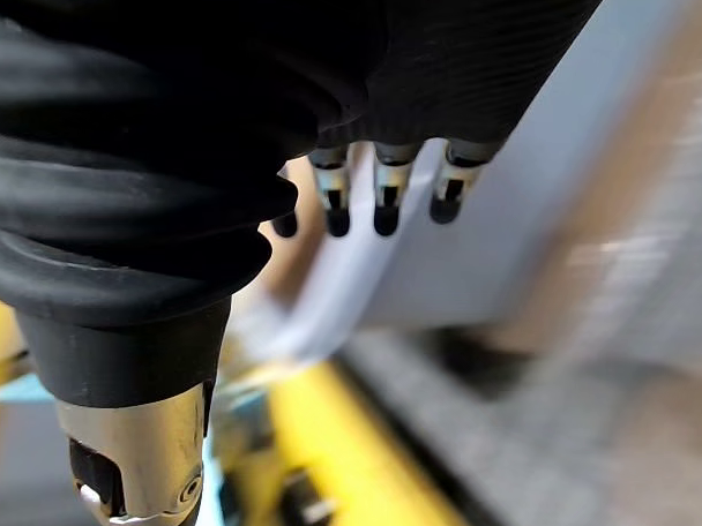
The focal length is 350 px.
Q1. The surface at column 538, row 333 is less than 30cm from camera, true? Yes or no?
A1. no

